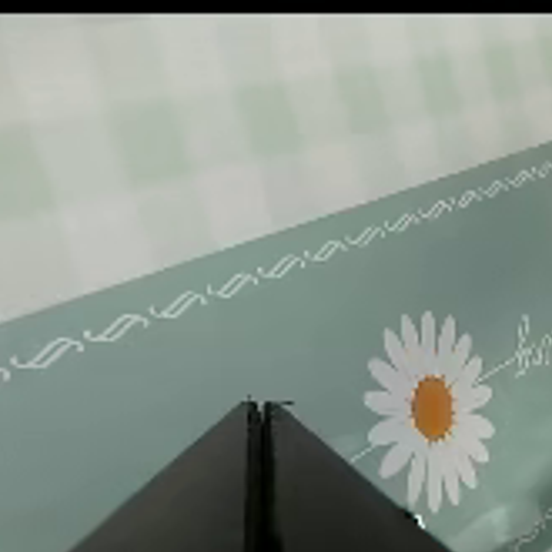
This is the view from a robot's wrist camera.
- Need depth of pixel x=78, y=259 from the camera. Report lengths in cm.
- ~34.9 cm
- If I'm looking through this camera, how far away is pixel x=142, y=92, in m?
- ~0.382 m
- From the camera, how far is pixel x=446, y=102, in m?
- ~0.536 m
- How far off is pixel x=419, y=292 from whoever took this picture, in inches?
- ~19.4 in
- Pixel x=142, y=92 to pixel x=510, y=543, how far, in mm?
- ~364 mm
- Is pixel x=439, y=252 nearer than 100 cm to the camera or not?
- yes
